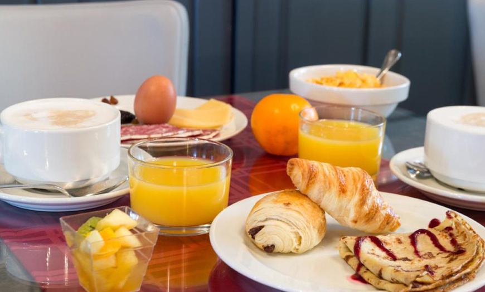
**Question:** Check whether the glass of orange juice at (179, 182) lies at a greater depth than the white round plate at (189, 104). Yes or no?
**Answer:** No.

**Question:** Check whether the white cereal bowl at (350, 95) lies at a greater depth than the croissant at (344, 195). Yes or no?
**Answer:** Yes.

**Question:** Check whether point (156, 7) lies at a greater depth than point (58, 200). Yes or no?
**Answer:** Yes.

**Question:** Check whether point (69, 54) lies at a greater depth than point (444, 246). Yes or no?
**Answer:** Yes.

